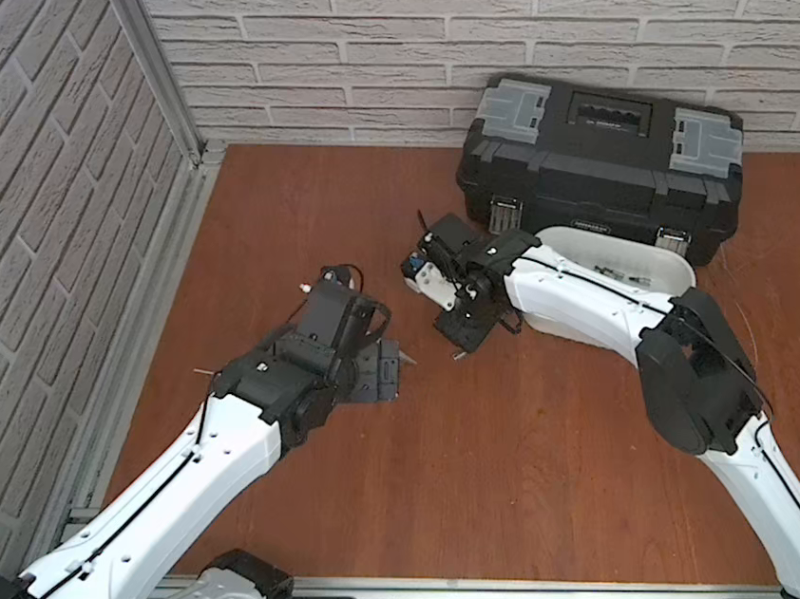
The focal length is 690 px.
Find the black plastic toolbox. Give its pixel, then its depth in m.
(539, 154), 0.978 m
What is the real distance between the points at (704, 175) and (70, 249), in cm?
85.7
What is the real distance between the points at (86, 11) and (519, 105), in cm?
61.4
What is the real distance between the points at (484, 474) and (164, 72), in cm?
80.1
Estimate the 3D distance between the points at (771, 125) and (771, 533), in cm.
77.7
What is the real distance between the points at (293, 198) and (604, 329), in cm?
68.6
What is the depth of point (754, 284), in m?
1.057
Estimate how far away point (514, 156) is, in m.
0.994
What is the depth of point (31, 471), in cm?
84.7
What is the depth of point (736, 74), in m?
1.142
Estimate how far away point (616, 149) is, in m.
0.984
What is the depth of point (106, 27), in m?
0.991
